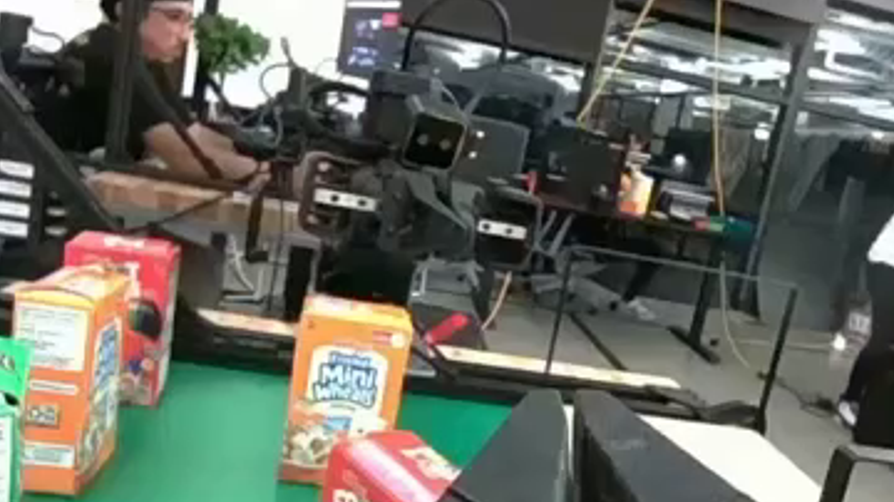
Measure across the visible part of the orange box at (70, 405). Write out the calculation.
True span ≈ 12.8 cm
Endpoints: (70, 269), (70, 493)
Span in the image = 493 − 269 = 224 px
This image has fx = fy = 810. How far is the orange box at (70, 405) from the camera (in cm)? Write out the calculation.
Depth = focal length × true span / span in the image = 810 × 12.8 / 224 = 46.3 cm
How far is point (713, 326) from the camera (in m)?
4.939
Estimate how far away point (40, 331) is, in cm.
44.0
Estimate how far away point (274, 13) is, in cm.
398.6
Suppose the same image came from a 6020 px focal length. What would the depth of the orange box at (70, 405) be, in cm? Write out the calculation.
Depth = focal length × true span / span in the image = 6020 × 12.8 / 224 = 344.0 cm
